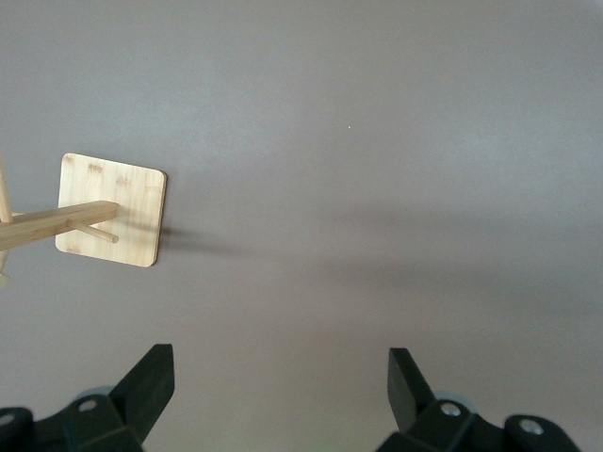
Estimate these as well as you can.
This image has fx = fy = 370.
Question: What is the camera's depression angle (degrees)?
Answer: 81

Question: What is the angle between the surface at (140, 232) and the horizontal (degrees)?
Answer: 0

